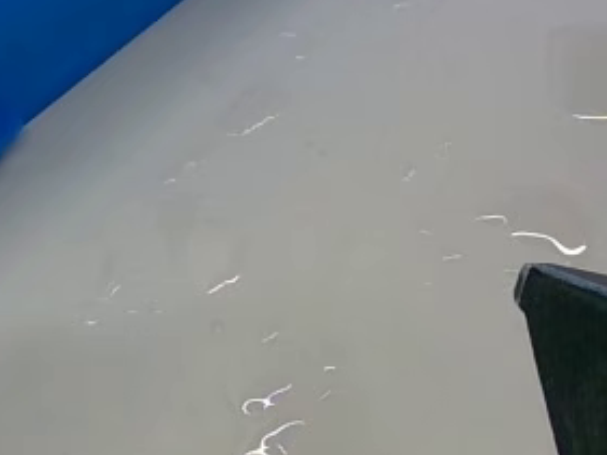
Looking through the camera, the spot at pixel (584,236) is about 213 mm away.
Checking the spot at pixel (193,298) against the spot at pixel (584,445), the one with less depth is the spot at pixel (584,445).
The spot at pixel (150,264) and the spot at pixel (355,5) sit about 117 mm from each other.
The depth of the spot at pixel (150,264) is 203 mm.
